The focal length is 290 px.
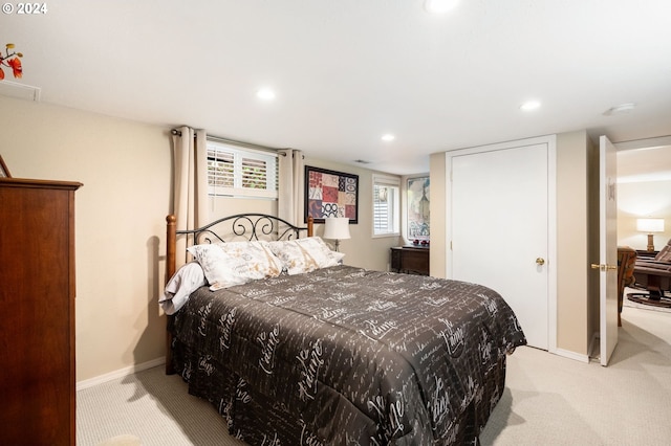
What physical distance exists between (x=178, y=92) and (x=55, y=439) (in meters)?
1.96

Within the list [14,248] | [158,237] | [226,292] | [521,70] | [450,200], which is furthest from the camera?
[450,200]

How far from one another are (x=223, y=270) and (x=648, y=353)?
4175mm

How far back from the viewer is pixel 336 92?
6.66 feet

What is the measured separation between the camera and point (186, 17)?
1273 mm

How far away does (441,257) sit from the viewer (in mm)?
3836

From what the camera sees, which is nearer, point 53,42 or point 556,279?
point 53,42

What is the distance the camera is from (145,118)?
8.34 feet

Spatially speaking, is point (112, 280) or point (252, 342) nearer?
point (252, 342)

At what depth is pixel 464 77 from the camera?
181 centimetres

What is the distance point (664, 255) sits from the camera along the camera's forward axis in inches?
224

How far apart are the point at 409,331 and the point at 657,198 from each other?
9.00 m

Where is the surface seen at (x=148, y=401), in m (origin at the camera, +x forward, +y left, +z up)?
(2.19, 1.40, -1.34)

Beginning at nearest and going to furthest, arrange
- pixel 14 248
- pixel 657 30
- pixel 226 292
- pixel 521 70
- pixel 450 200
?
pixel 14 248 < pixel 657 30 < pixel 521 70 < pixel 226 292 < pixel 450 200

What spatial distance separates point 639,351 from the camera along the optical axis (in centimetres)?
297

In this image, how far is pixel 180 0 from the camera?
1175mm

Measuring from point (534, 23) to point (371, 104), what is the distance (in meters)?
1.12

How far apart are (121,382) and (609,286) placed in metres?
4.40

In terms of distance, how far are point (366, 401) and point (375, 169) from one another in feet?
14.1

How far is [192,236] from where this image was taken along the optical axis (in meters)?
2.84

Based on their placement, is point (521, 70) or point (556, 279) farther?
point (556, 279)

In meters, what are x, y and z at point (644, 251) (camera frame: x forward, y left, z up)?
(6.76, -7.14, -0.67)

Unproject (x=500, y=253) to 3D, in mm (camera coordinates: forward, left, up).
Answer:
(3354, -1894, -355)
